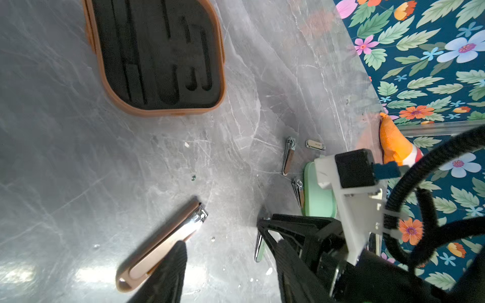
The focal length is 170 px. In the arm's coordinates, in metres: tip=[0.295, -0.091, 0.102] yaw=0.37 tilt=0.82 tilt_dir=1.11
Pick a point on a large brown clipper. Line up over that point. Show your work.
Large brown clipper: at (162, 243)
Spot straight below the gripper: (177, 211)
Error right in the picture ≈ -0.017 m
Error up in the picture ≈ -0.021 m
Picture right, in the arm's axes = (cos(yaw), sin(yaw)) = (cos(0.37), sin(0.37)) = (0.932, 0.362)
Picture up, in the arm's axes = (-sin(yaw), cos(yaw)) = (-0.362, 0.932)
Move = error right × picture right + error up × picture up = -0.017 × (0.932, 0.362) + (-0.021) × (-0.362, 0.932) = (-0.008, -0.026) m
Goal = tip + move = (0.295, -0.091) + (-0.008, -0.026) = (0.287, -0.117) m
Distance to move = √((-0.008)² + (-0.026)²) = 0.027 m
Lined up before the move (within 0.02 m)? 0.027 ≥ 0.02, so no
